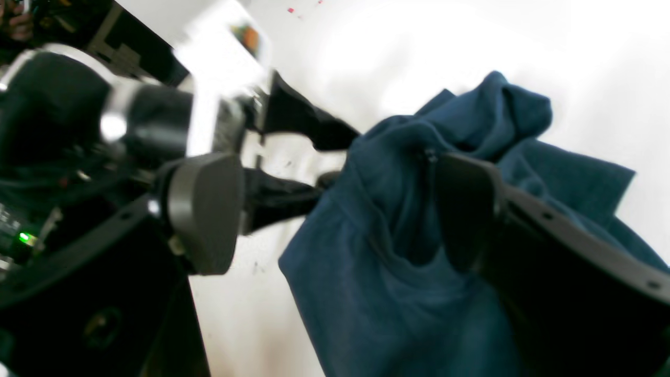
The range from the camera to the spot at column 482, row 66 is 11.2 inches.
